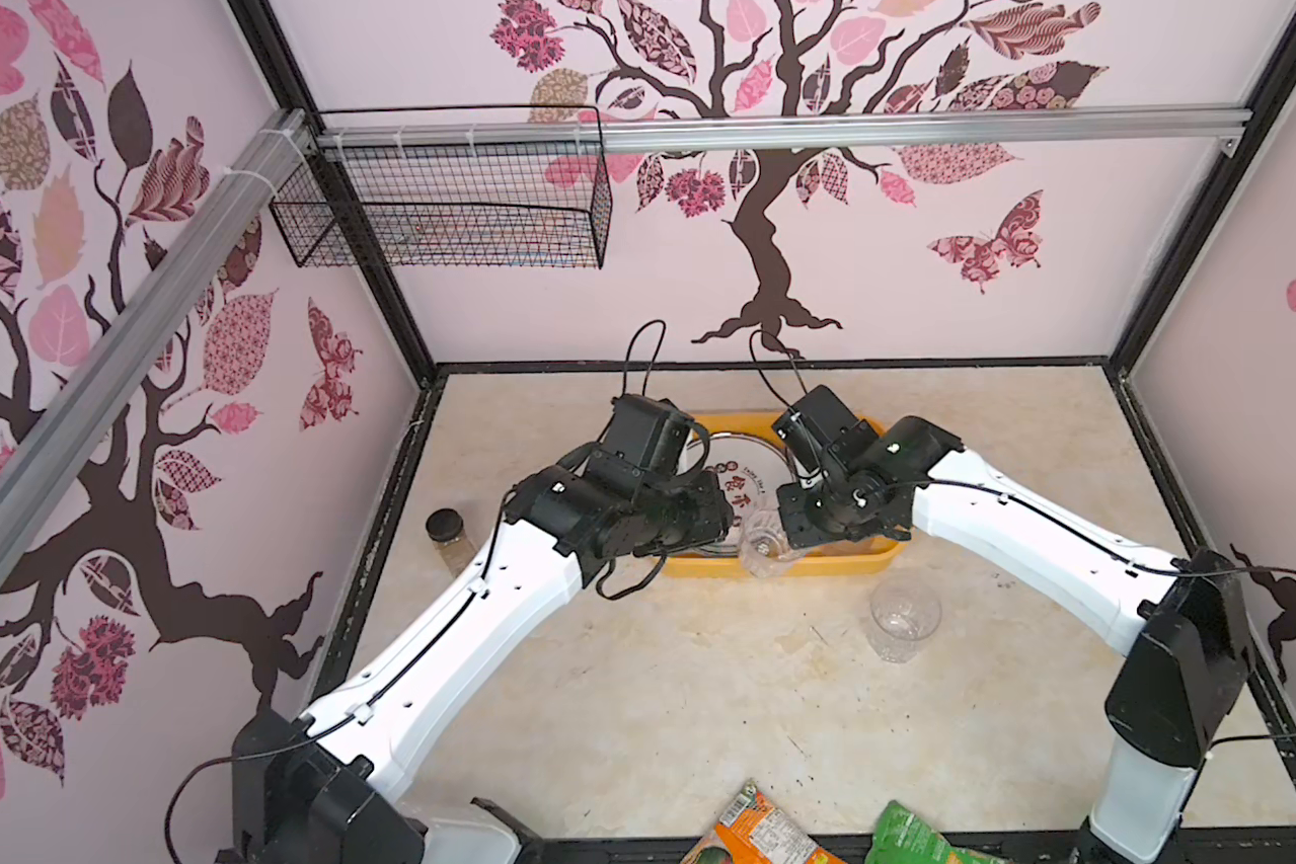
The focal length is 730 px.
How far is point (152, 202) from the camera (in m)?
0.709
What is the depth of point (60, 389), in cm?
60.7
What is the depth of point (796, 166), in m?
1.012
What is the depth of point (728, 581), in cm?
98.6
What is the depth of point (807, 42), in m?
0.878
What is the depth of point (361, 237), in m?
1.040
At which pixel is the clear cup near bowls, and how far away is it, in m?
(902, 617), 0.944 m
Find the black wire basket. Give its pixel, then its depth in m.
(528, 187), 0.963 m
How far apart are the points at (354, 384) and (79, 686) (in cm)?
52.0
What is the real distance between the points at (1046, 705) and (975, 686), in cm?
8.2
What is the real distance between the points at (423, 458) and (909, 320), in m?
0.813
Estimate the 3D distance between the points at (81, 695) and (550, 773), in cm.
44.1
